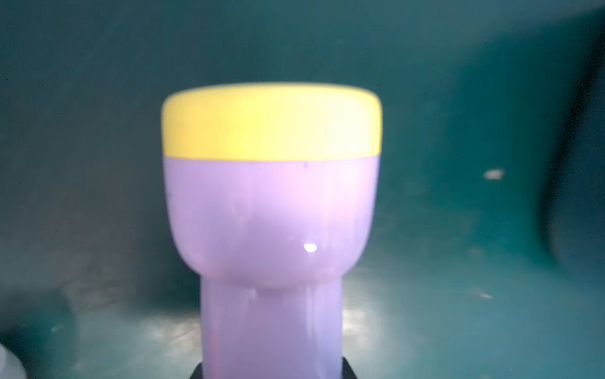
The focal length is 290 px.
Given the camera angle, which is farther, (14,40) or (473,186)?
(473,186)

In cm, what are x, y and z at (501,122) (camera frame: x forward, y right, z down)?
(15.2, 9.5, -3.1)

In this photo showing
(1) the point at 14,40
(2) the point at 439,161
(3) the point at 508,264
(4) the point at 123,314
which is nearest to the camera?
(1) the point at 14,40

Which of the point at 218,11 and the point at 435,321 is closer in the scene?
the point at 218,11

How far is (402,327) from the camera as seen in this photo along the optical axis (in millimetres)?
157

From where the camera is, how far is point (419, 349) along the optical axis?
163 mm

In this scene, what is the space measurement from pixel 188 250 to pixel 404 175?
108 mm

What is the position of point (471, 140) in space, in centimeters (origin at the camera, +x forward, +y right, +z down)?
(14.9, 8.0, -2.2)

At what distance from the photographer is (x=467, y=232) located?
0.159 meters

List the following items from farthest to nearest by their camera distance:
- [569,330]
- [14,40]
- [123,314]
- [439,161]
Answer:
[569,330] > [439,161] > [123,314] > [14,40]

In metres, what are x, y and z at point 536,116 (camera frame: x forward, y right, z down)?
(0.158, 0.114, -0.034)

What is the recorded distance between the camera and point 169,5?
10.0cm

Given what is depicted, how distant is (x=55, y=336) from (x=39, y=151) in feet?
0.230

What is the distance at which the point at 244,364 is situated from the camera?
6.5 centimetres

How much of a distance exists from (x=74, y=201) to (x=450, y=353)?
198mm

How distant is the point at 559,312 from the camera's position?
189mm

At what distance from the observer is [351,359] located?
151 millimetres

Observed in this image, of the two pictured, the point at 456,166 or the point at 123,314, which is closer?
the point at 123,314

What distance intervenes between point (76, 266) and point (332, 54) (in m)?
0.130

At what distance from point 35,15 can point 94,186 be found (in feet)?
0.188

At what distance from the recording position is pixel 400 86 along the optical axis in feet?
0.436

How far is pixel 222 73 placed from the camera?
4.31 inches

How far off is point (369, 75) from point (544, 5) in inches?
3.60
